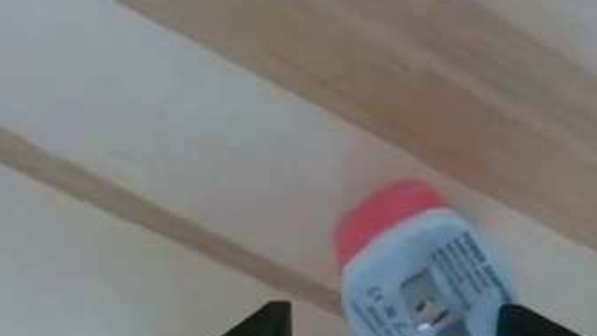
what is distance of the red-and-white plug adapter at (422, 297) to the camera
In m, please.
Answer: Approximately 0.106 m
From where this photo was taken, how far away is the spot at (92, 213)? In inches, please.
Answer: Approximately 5.2 in
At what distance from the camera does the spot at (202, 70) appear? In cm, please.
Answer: Approximately 12.4 cm
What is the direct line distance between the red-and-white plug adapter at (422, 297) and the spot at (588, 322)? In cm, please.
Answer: Approximately 6.1 cm
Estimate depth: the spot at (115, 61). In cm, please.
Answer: Approximately 12.4 cm
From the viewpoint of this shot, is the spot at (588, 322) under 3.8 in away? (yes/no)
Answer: No
